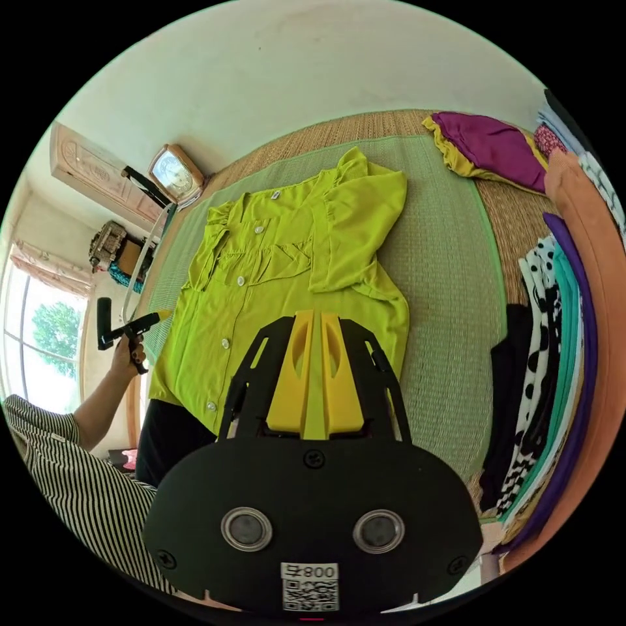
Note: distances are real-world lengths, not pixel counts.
point x=400, y=180–point x=178, y=360 distance ... 25.3 inches
d_depth(point x=196, y=175, point x=280, y=287) ... 13.6 inches
extra depth of point x=400, y=180 over point x=459, y=251 ... 1.6 inches
camera depth of point x=209, y=358 ... 13.5 inches
point x=232, y=275 depth (from camera) ... 15.1 inches
camera depth of point x=178, y=360 ... 16.1 inches
